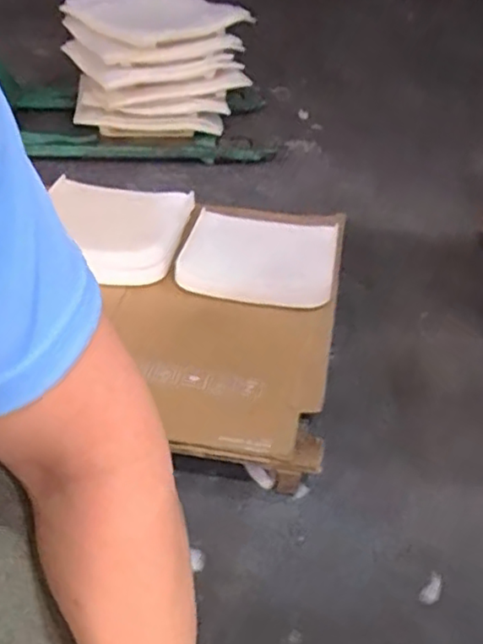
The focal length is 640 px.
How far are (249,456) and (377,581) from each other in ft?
1.24

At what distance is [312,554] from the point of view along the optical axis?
4.548 feet

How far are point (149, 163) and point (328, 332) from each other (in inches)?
56.66

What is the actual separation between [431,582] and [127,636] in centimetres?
112.5

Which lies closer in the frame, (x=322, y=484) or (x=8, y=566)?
(x=8, y=566)

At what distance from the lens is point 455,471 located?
1.65 metres

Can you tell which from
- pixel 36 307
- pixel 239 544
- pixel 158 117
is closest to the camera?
pixel 36 307

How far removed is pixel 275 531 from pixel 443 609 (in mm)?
380

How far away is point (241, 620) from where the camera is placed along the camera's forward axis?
4.093ft

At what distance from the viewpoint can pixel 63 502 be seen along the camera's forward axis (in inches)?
12.95

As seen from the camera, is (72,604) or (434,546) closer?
(72,604)

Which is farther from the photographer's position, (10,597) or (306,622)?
(306,622)

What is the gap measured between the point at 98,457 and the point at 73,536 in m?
0.05

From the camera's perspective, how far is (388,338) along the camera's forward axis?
197.4 cm

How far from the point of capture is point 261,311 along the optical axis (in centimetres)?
179.4

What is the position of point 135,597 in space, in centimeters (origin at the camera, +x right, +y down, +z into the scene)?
(-5.7, 14.9, 34.0)

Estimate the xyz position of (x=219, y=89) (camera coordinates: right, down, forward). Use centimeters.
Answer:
(-9.3, -100.4, 276.9)

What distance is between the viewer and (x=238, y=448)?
1456mm

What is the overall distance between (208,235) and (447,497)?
1.03 metres

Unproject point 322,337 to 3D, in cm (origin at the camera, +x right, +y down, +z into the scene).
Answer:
(21.7, 4.1, 169.0)

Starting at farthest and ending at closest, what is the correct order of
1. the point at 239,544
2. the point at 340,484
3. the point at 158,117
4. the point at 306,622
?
the point at 158,117
the point at 340,484
the point at 239,544
the point at 306,622

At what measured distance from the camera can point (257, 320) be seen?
70.03 inches

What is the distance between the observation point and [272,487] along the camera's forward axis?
60.77 inches
